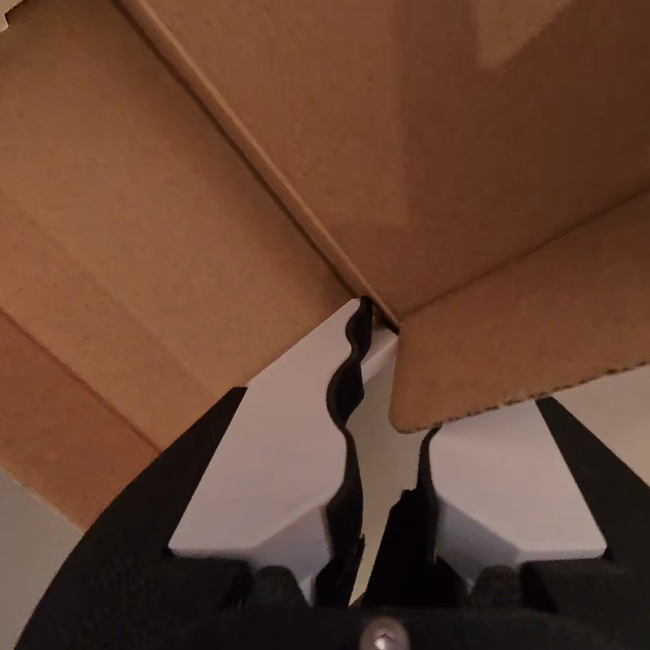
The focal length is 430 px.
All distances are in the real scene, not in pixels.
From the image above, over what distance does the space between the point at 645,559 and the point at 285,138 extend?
0.369 ft

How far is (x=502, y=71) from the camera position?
8.1 cm

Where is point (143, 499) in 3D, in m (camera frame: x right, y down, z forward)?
(-0.028, 0.028, 0.074)

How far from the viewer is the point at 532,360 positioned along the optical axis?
72 mm

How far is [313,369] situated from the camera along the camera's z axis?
10.0cm

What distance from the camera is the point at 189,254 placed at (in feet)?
0.562

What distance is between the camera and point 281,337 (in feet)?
0.584

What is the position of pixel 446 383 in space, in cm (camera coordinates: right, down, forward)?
(2.7, 1.3, 8.9)

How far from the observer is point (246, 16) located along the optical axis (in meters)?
0.101

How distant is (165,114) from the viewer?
16.3 cm

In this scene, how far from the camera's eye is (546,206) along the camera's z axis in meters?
0.089

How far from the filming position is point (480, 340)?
87 mm

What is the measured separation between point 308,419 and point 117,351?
0.114 metres

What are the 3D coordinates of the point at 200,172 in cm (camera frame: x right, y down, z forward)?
(-4.2, -5.4, 16.7)
